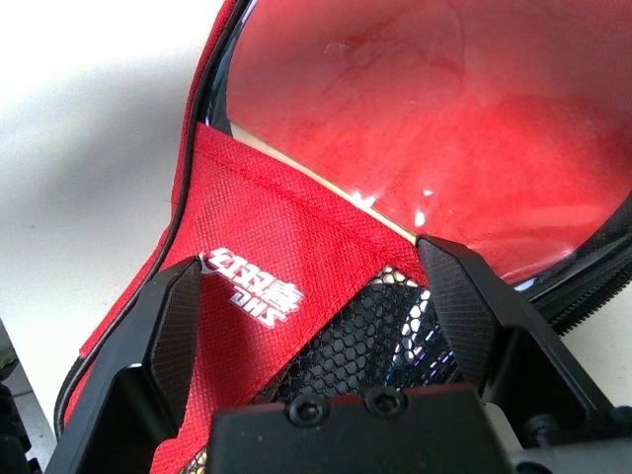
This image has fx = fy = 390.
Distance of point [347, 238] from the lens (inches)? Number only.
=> 6
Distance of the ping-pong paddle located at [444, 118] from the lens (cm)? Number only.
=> 16
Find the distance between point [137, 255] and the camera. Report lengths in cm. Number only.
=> 16
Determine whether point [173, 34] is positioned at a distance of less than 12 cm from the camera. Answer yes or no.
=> No
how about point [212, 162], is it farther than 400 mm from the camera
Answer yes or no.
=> No
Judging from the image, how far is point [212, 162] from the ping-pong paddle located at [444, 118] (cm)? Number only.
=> 10
